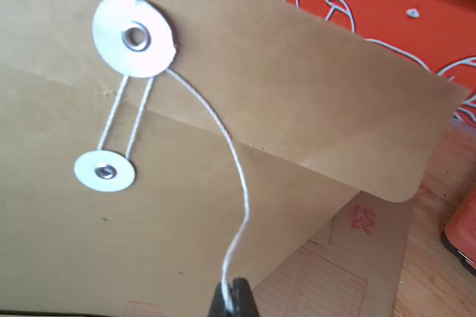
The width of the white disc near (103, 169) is 2.4 cm.
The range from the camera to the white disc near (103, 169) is 11.4 cm.
